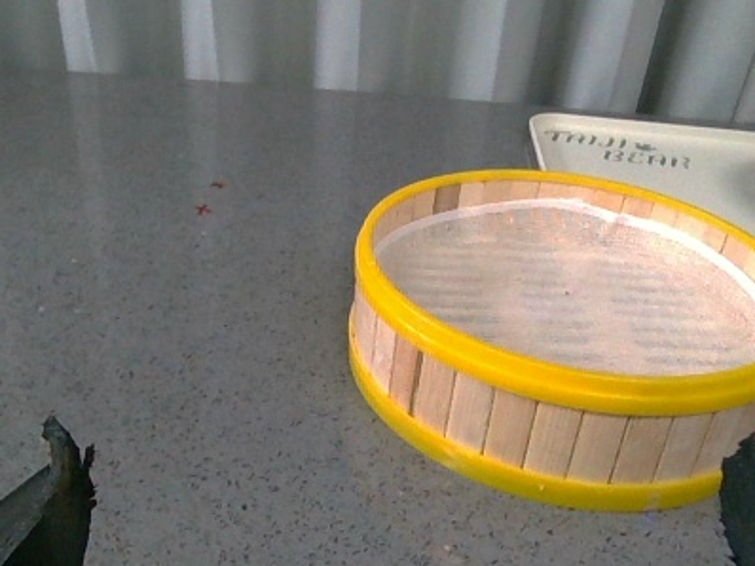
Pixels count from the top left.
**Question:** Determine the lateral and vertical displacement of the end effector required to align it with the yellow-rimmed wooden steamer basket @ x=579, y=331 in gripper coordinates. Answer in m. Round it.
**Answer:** right: 0.12 m / down: 0.13 m

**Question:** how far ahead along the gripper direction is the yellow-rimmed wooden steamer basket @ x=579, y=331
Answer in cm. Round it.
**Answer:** roughly 26 cm

